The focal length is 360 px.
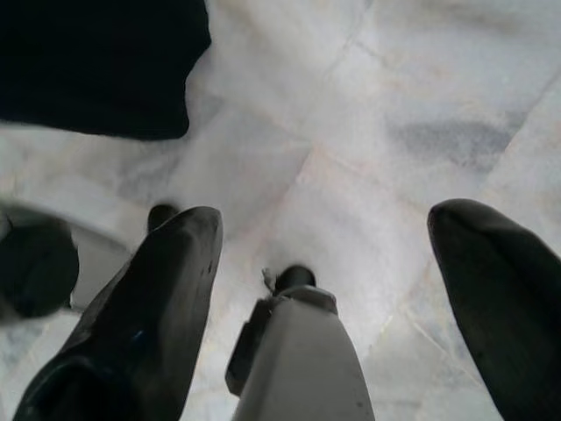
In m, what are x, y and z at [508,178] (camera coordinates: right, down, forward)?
(0.378, -0.048, 0.587)

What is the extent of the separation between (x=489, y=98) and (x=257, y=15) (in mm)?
418

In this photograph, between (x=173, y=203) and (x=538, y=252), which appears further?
(x=173, y=203)

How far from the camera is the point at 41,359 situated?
0.65m

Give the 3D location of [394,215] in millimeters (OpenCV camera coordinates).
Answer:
(189, 14, 598)

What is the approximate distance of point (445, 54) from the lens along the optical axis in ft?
1.93

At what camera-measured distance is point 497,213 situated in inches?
3.21

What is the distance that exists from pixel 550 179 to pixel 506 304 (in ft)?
2.15

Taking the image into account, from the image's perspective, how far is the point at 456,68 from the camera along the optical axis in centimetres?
58.7

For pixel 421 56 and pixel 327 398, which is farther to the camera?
pixel 421 56

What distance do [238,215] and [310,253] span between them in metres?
0.14

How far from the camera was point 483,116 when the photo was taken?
58.6cm

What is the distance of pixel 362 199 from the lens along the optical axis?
1.972ft

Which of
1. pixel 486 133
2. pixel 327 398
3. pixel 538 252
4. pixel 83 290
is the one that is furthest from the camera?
pixel 486 133

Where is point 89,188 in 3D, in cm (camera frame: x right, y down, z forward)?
(-35.0, -3.5, 63.7)

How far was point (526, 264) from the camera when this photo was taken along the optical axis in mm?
65

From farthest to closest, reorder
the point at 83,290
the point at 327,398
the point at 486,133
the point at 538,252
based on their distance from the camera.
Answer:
1. the point at 486,133
2. the point at 83,290
3. the point at 327,398
4. the point at 538,252

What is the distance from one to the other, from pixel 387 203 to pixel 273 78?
291mm

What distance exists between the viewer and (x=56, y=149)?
0.64m

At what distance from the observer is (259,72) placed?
0.61 metres

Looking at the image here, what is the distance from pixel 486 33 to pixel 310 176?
375 mm

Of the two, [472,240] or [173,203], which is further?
[173,203]

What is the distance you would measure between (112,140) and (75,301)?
383mm
